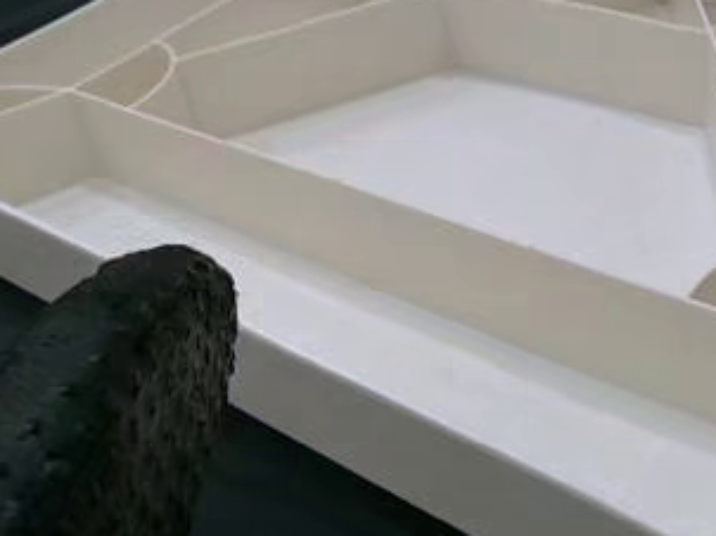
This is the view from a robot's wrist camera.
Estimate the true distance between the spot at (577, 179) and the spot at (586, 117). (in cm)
3.4 cm.
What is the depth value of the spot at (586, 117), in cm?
30.4 cm.
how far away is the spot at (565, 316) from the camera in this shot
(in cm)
20.8 cm.
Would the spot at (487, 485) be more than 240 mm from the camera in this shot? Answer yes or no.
No.
